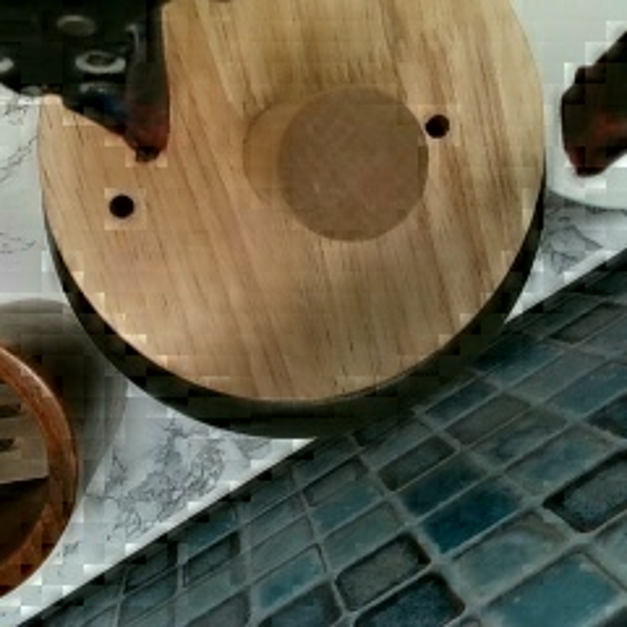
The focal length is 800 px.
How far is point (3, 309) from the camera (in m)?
0.37
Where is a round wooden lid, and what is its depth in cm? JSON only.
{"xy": [288, 254], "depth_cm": 23.3}
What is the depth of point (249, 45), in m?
0.22
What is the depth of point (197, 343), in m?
0.24
